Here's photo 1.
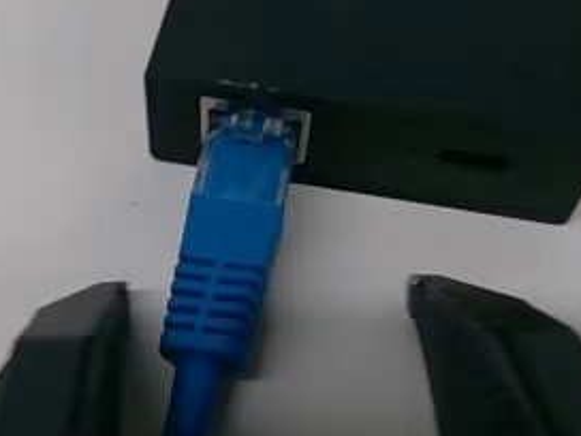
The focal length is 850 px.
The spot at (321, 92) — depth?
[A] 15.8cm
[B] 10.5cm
B
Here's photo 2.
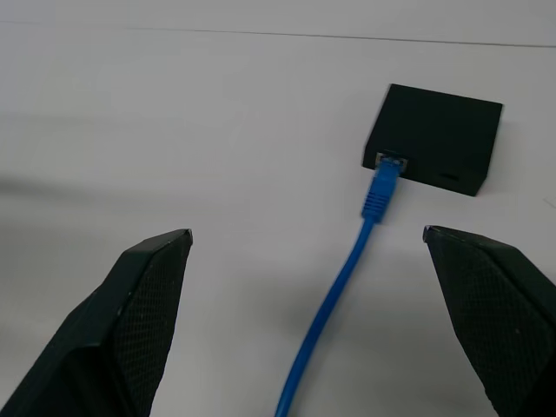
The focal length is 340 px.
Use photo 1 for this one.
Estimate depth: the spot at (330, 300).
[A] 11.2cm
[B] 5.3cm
A
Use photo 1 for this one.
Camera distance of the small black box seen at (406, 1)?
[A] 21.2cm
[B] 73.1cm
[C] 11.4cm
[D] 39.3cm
C
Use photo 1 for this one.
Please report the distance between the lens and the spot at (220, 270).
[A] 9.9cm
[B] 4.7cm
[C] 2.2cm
A
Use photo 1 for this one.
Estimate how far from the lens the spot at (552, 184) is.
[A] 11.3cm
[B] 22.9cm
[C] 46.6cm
A
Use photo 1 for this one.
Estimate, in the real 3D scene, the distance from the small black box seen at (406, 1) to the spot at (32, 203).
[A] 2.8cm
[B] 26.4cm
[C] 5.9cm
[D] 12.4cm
C
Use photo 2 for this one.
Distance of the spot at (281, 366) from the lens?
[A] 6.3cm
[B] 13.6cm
B
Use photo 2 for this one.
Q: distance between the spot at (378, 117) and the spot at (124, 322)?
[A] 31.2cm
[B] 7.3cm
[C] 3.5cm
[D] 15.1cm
D
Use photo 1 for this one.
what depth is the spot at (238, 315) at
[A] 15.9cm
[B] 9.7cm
B
